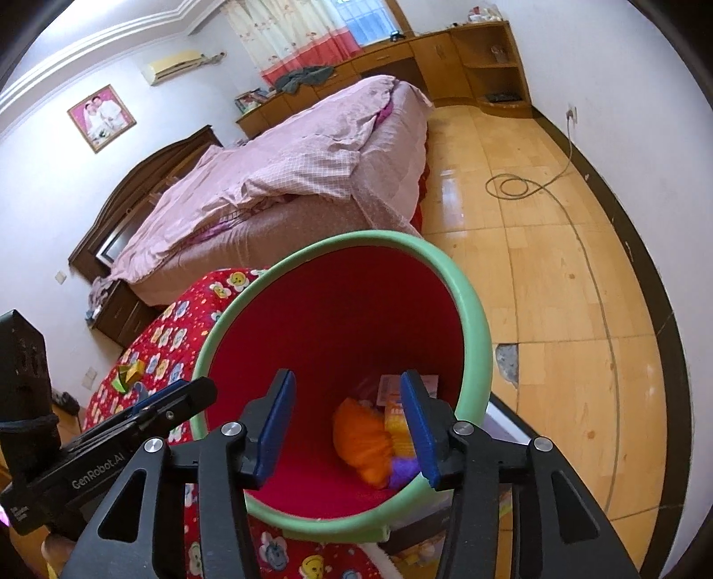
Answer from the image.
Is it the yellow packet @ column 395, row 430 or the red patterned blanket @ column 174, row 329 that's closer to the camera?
That would be the yellow packet.
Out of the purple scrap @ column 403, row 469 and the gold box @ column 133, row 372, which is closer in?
The purple scrap is closest.
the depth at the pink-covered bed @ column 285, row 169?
Approximately 0.644 m.
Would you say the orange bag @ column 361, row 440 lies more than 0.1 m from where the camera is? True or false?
True.
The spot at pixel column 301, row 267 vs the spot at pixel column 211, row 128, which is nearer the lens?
The spot at pixel column 301, row 267, by the look of it.
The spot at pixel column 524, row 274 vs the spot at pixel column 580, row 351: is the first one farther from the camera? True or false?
True.
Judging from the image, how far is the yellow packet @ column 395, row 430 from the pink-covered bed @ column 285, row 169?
Just about 0.648 m.
